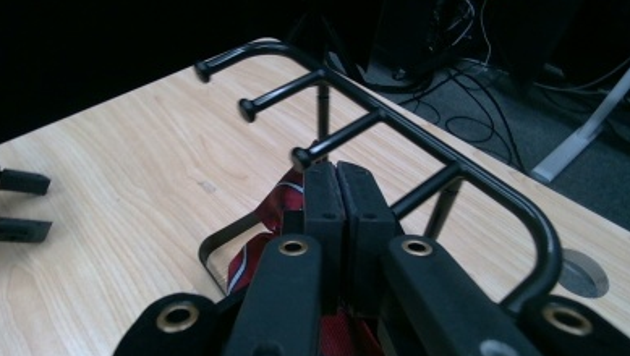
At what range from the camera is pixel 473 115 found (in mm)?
1541

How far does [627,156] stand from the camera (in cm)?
138.3

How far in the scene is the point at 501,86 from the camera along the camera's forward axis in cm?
169.2

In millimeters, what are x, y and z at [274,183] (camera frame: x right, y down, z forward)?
(-45, 6, 389)

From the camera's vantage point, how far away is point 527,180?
402mm

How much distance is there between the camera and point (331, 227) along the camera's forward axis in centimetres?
8.2

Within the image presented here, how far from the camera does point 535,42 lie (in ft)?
4.36

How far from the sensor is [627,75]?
1.22 metres

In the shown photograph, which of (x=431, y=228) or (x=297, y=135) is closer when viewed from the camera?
(x=431, y=228)

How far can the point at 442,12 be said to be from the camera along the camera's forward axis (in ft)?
5.09

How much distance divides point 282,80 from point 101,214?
0.31m

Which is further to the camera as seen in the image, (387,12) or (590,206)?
(387,12)

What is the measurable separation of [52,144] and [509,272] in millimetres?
529

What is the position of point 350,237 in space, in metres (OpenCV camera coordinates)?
(0.008, 0.014, 0.085)

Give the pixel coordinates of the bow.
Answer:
[276,206]

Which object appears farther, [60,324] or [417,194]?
[60,324]

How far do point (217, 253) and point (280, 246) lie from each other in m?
0.26

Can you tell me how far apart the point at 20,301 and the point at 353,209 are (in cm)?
34.8
